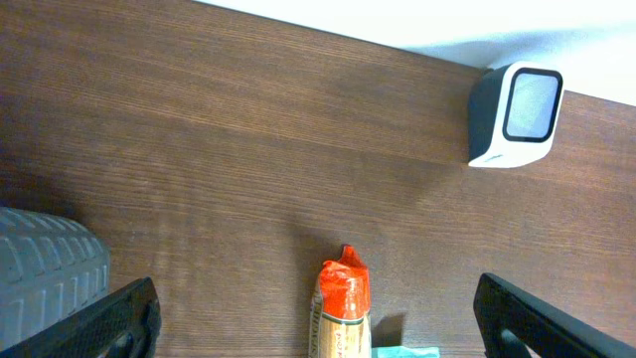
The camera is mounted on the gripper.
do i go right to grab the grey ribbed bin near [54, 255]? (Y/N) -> N.
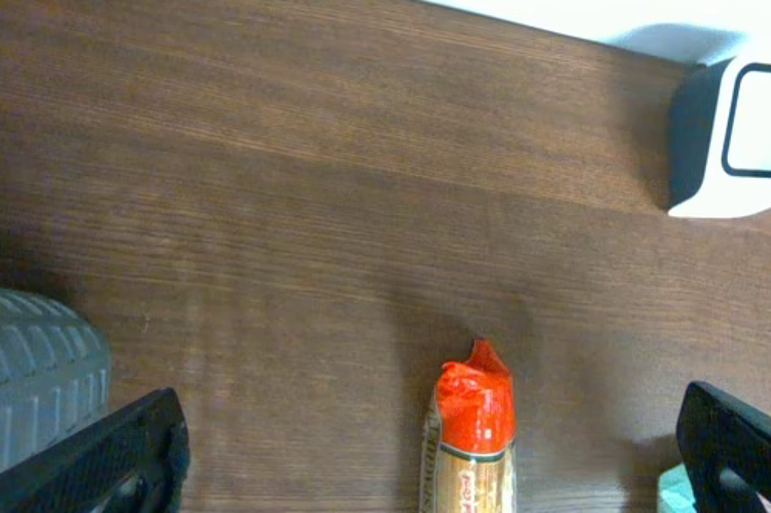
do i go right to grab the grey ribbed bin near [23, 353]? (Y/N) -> N.
